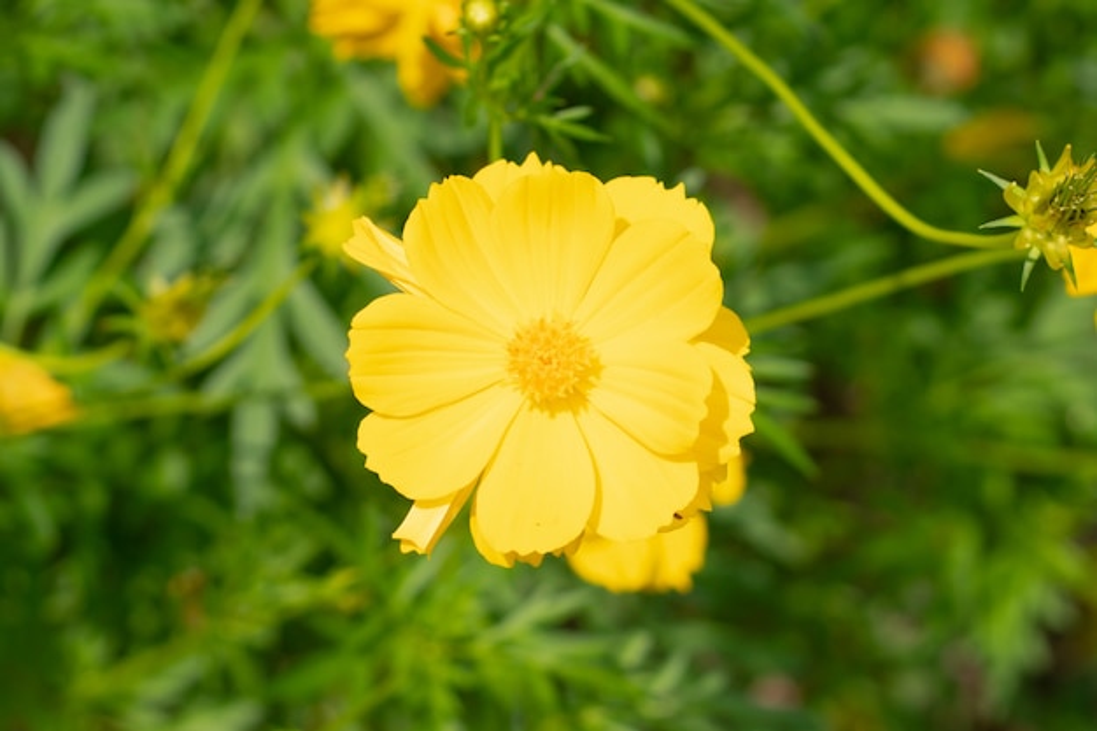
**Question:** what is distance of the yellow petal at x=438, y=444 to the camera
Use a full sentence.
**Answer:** From the lens, the yellow petal at x=438, y=444 is about 0.257 m away.

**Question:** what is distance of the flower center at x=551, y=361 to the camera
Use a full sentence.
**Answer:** From the lens, the flower center at x=551, y=361 is about 0.263 m away.

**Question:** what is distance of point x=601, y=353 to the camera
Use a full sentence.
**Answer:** From the lens, point x=601, y=353 is about 0.269 m away.

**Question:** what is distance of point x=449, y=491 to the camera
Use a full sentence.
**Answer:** From the lens, point x=449, y=491 is about 0.250 m away.

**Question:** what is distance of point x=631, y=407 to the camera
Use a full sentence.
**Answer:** From the lens, point x=631, y=407 is about 0.260 m away.

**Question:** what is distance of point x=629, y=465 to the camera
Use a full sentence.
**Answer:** From the lens, point x=629, y=465 is about 0.257 m away.

